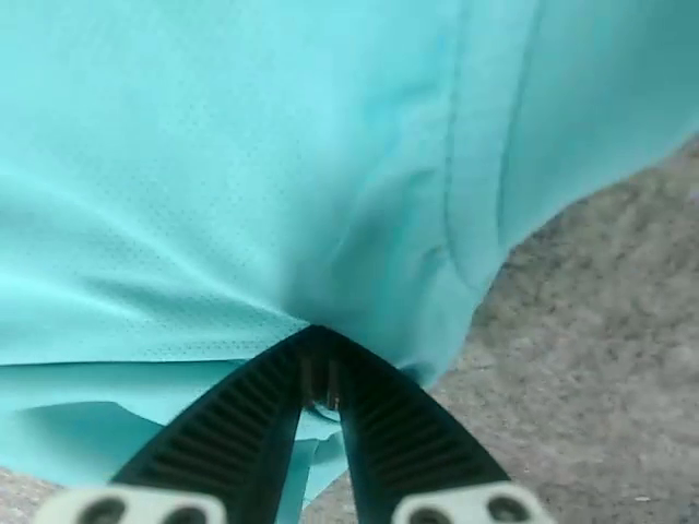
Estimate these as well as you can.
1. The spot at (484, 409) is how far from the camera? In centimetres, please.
13.1 cm
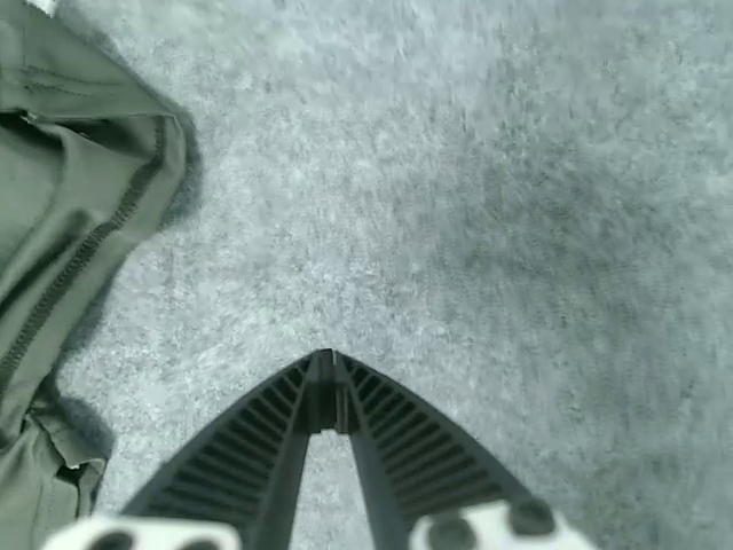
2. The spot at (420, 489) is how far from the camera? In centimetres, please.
8.6 cm
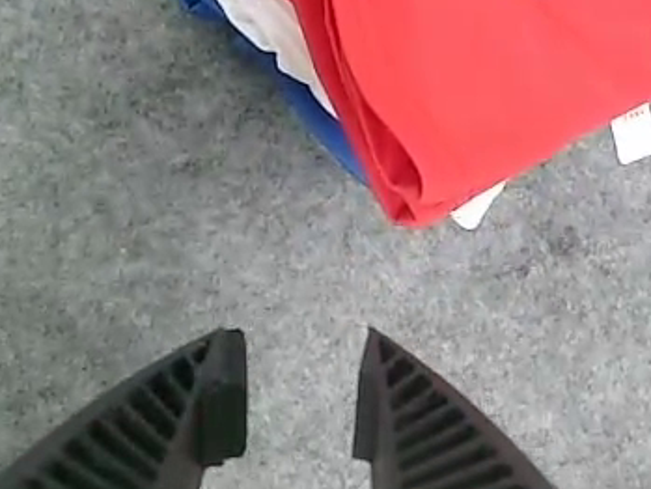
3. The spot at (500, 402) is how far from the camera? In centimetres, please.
29.1 cm
